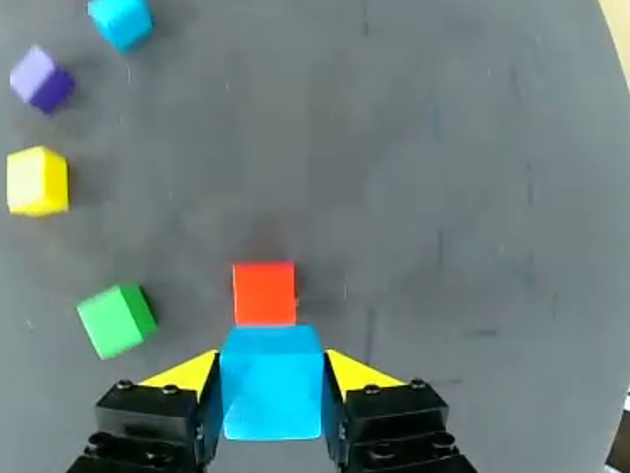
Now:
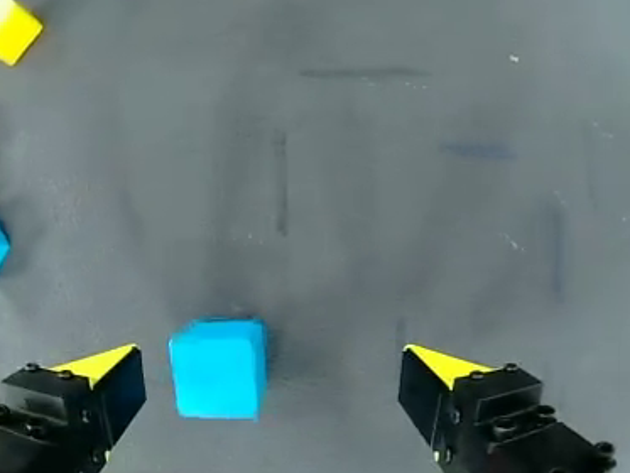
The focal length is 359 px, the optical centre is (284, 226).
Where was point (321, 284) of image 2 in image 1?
[389, 65]
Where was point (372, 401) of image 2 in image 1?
[421, 141]
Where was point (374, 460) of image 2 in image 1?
[426, 192]
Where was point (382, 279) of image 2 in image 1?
[421, 70]
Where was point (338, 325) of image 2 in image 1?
[399, 88]
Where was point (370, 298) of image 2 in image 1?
[415, 78]
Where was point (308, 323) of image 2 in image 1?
[382, 84]
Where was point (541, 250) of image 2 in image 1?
[507, 84]
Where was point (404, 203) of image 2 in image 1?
[430, 38]
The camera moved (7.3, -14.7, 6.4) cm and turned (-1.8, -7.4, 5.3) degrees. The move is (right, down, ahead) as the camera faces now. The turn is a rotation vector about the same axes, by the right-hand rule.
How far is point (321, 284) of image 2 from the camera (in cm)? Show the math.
Match in image 1: (389, 65)
Lens distortion: too large to triangulate
Estimated depth ≈ 14.1 cm
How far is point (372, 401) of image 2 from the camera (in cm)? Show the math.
Match in image 1: (421, 141)
Lens distortion: too large to triangulate
Estimated depth ≈ 13.8 cm
